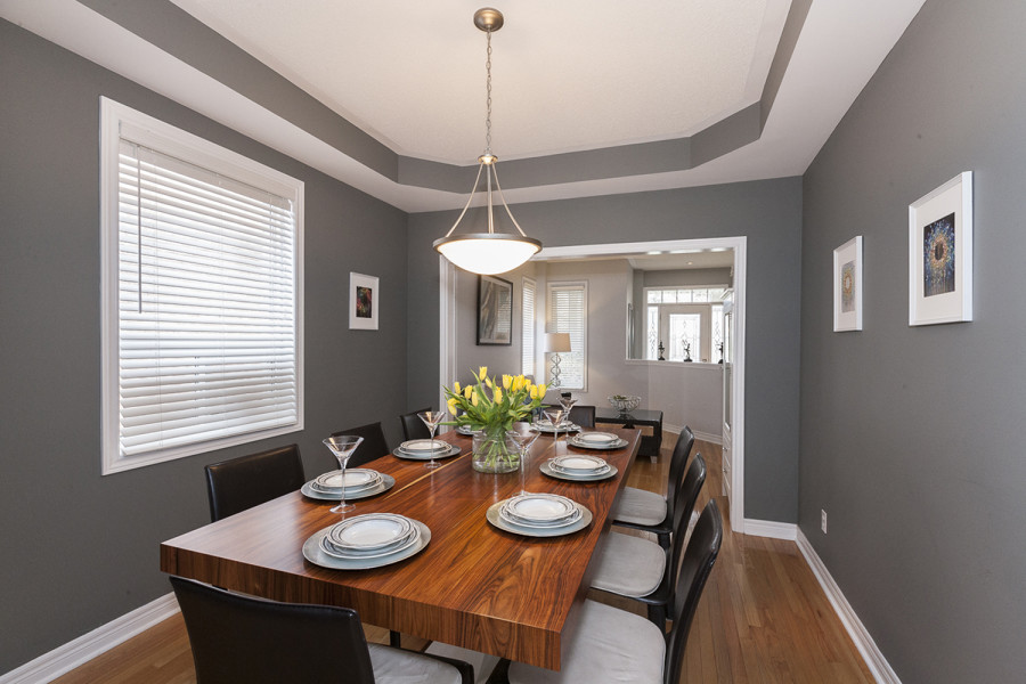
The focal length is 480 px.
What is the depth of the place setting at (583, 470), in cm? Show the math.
Edges: (540, 466), (617, 471)
Physical size ~ 31.1 cm
Size in the image = sqrt((617 - 540)**2 + (471 - 466)**2) = 77 px
Depth = focal length * physical size / size in the image = 480 * 31.1 / 77 = 193.9 cm
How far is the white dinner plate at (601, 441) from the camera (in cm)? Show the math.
Edges: (567, 441), (627, 441)
Physical size ~ 29.9 cm
Size in the image = 627 - 567 = 60 px
Depth = focal length * physical size / size in the image = 480 * 29.9 / 60 = 239.2 cm
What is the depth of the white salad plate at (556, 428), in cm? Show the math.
Edges: (530, 426), (581, 428)
Physical size ~ 28.6 cm
Size in the image = sqrt((581 - 530)**2 + (428 - 426)**2) = 51 px
Depth = focal length * physical size / size in the image = 480 * 28.6 / 51 = 269.2 cm
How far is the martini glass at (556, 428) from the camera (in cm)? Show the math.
Edges: (542, 408), (557, 453)
Physical size ~ 21.9 cm
Size in the image = sqrt((557 - 542)**2 + (453 - 408)**2) = 47 px
Depth = focal length * physical size / size in the image = 480 * 21.9 / 47 = 223.7 cm
